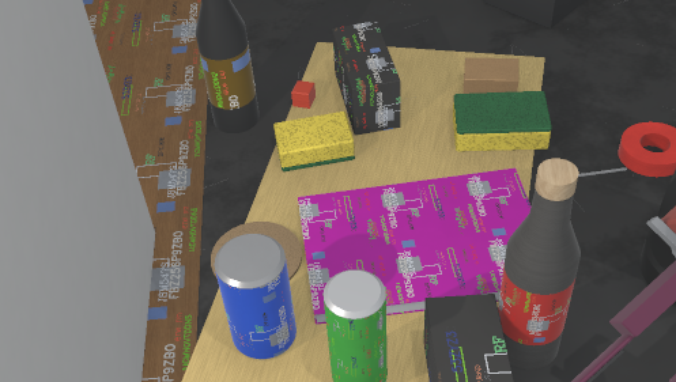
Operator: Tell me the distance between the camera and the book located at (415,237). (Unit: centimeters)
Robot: It's 92.5 cm away.
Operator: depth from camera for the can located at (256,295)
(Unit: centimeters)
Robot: It's about 76.7 cm away.
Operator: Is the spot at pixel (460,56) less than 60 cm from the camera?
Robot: no
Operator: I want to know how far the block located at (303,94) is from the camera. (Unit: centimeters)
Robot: Depth: 109.6 cm.
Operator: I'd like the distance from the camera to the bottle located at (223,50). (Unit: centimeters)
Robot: 99.8 cm or so.
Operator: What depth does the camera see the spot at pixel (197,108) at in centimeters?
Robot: It's roughly 256.1 cm from the lens.
